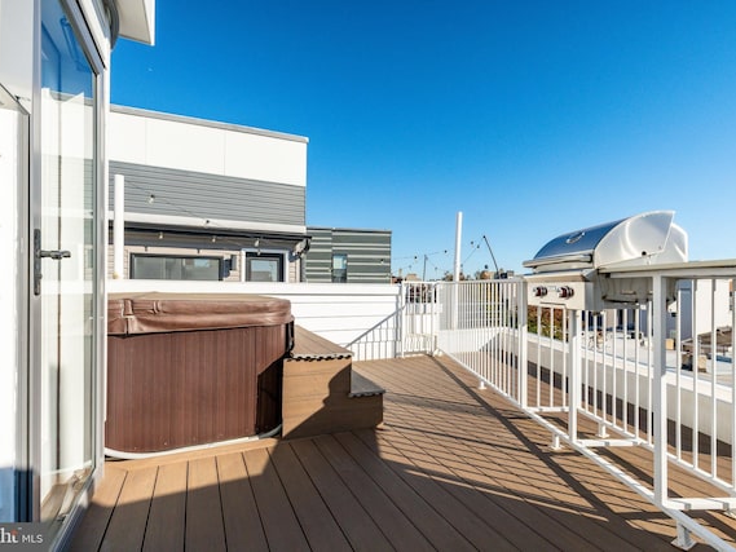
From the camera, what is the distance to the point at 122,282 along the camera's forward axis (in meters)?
3.78

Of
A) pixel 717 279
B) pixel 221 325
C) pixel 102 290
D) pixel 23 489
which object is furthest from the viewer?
pixel 221 325

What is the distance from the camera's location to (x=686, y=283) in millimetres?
2118

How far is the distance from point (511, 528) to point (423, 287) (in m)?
3.91

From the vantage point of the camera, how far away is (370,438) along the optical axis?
2.53 meters

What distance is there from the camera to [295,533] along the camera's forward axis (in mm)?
1534

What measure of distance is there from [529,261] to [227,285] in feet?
11.3

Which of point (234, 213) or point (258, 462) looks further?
point (234, 213)

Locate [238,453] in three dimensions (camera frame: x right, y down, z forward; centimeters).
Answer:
(-87, 119, 227)

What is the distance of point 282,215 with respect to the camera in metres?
7.29

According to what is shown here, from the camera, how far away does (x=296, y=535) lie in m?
1.52

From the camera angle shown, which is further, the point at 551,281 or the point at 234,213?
the point at 234,213

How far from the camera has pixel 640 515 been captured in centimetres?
168

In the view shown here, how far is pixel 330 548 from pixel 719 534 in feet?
5.79

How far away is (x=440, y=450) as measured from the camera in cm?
237

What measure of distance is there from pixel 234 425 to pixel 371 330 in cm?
289

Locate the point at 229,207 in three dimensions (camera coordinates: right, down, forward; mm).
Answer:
(-2830, -1403, 6929)

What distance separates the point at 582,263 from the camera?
80.2 inches

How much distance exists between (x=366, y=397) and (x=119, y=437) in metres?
1.62

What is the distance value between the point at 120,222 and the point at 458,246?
5.12m

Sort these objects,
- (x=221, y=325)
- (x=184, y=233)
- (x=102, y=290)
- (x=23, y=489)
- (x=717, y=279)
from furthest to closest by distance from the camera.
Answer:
(x=184, y=233), (x=221, y=325), (x=102, y=290), (x=717, y=279), (x=23, y=489)

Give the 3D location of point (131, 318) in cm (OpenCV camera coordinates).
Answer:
(-143, 26, 205)

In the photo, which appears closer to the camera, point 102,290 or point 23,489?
point 23,489
